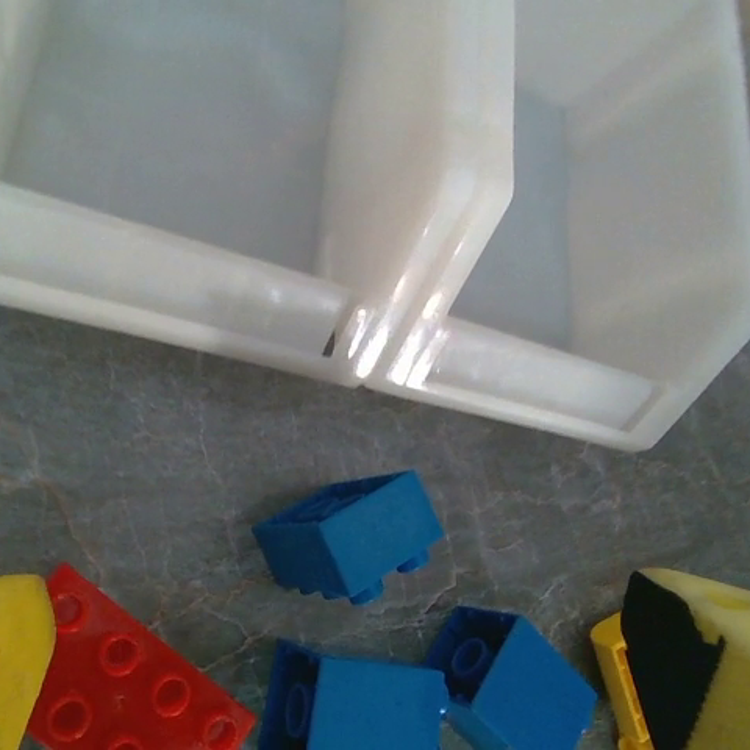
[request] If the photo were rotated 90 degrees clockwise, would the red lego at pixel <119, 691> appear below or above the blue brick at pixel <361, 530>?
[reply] above
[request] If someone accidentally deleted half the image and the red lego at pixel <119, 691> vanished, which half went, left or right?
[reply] left
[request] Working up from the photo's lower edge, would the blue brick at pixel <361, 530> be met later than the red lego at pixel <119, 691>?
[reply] yes
